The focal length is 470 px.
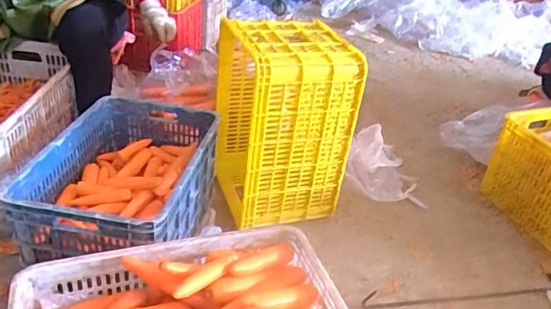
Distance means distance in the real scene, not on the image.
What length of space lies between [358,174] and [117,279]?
3.103ft

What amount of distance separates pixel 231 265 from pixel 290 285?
0.377 feet

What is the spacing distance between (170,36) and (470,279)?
1.21 meters

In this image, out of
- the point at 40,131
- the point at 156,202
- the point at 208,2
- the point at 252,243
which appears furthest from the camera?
the point at 208,2

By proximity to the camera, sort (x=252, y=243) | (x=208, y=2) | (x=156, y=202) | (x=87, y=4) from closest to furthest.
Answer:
1. (x=252, y=243)
2. (x=156, y=202)
3. (x=87, y=4)
4. (x=208, y=2)

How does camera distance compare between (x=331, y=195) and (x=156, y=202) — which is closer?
(x=156, y=202)

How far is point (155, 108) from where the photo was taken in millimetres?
1427

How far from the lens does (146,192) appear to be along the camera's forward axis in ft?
4.01

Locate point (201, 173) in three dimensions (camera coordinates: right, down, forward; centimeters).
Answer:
(-19.7, 5.0, 125.7)

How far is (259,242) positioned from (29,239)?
0.52 m

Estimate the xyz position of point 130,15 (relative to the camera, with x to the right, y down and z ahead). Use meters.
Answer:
(-0.506, -0.486, 1.657)

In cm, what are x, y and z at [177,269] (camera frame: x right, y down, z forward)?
(-17.1, 20.0, 82.6)

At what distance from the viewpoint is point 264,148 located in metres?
1.23

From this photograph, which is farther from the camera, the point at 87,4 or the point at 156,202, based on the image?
the point at 87,4

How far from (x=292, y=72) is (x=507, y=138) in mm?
848

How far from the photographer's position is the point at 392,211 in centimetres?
152.9

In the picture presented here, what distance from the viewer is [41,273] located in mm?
825

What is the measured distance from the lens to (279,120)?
47.12 inches

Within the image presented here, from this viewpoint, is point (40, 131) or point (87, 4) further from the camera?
point (87, 4)

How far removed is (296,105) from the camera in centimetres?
118.7

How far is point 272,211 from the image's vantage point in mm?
1364

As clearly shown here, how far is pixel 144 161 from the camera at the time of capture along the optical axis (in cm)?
137.6

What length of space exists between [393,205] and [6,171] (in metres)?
1.13
